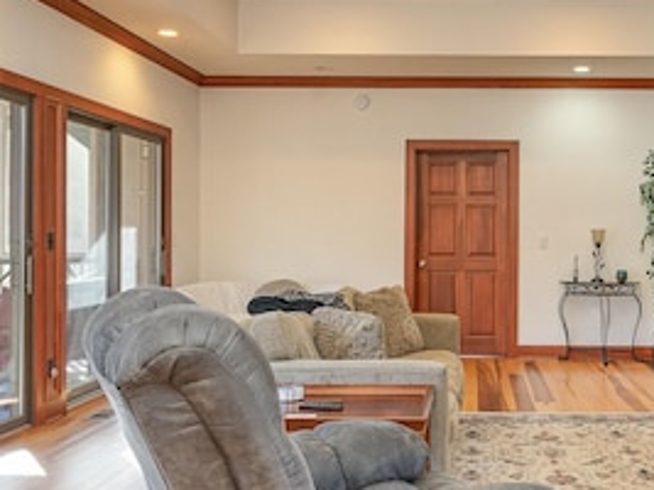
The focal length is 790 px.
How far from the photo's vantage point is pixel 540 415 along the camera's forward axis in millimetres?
4906

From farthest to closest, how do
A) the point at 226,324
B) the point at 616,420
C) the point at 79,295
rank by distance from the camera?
1. the point at 79,295
2. the point at 616,420
3. the point at 226,324

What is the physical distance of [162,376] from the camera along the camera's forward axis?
139 centimetres

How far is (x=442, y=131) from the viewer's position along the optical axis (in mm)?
7308

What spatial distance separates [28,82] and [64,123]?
0.41m

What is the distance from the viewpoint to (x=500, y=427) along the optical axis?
4636 mm

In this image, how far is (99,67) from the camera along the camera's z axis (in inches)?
225

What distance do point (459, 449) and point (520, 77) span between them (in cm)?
400

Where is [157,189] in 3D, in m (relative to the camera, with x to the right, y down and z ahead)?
(-1.32, -0.45, 6.84)

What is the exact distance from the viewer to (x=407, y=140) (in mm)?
7371

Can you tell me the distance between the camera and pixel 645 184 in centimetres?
690

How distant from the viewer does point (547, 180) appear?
7.13m

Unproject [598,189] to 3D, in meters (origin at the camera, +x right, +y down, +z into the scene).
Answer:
(2.53, -0.51, 7.04)

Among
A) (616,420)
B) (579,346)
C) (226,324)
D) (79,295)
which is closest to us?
(226,324)

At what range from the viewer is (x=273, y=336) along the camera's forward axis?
3.63 meters

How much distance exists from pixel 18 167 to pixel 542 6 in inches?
156

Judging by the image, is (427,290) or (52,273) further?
(427,290)

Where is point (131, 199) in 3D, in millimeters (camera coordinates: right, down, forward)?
(-1426, -346, 6385)

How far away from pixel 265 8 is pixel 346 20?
665 mm

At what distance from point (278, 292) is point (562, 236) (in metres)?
2.76

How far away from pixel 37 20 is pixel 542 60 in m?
3.65

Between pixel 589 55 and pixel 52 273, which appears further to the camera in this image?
pixel 589 55

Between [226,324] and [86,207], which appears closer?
[226,324]
